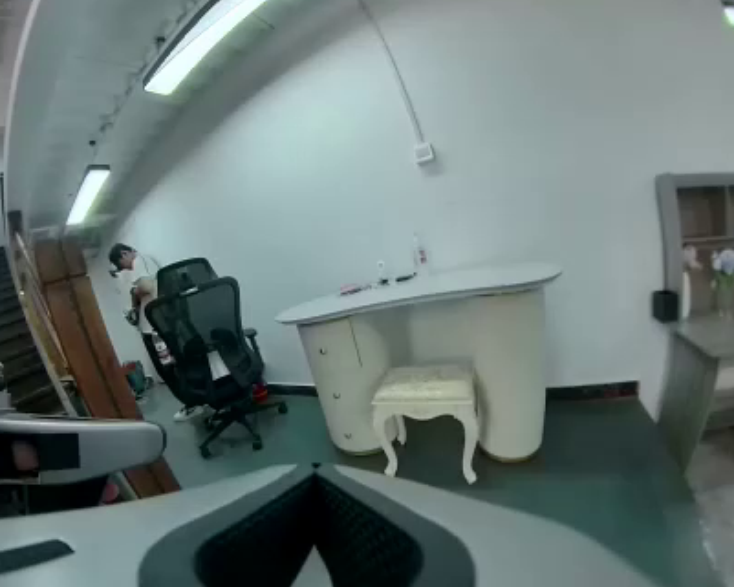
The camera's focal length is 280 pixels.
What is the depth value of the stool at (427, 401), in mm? 904mm.
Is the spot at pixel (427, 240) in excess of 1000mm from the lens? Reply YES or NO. YES.
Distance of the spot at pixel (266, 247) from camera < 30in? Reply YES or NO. NO.
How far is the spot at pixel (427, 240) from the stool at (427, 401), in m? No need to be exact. 0.78m.
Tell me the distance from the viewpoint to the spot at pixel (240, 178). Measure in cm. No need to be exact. 171cm.
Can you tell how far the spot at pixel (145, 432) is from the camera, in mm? 110mm.
